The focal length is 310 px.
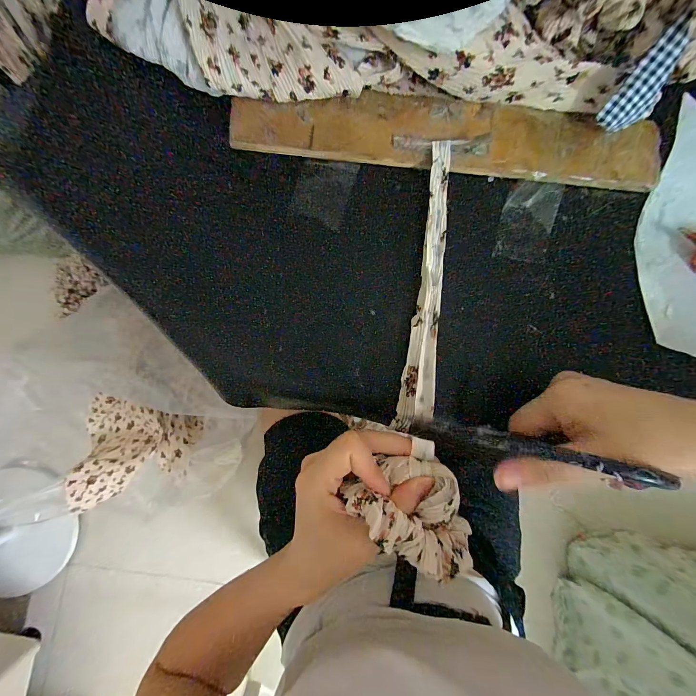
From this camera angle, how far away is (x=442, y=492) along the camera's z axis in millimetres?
199

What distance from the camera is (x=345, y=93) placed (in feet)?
0.82

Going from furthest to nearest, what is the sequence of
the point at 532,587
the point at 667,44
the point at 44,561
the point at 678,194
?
the point at 532,587 > the point at 44,561 > the point at 678,194 > the point at 667,44

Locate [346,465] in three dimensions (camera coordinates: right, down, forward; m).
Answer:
(-0.001, 0.076, 0.197)

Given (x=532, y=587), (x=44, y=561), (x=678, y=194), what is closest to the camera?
(x=678, y=194)

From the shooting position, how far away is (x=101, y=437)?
657 mm

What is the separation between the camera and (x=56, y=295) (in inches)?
34.92

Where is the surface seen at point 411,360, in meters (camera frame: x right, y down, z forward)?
(0.052, 0.010, 0.251)

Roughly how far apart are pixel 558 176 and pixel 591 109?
0.06m

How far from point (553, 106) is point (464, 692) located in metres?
0.43

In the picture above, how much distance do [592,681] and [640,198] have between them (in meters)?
1.24

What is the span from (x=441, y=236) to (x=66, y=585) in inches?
55.17

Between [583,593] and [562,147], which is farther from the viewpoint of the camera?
[583,593]

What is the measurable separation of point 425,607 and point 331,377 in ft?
0.86

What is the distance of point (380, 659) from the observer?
215mm

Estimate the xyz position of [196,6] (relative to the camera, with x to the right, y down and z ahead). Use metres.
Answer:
(-0.111, -0.251, 0.225)

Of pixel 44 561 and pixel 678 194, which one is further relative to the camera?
pixel 44 561

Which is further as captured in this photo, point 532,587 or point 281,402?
point 532,587

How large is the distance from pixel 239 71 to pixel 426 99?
0.15 meters

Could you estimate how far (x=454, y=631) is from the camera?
0.27 meters

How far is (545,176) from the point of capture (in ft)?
0.86

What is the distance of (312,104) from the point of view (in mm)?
254

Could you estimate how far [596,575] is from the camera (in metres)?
0.87
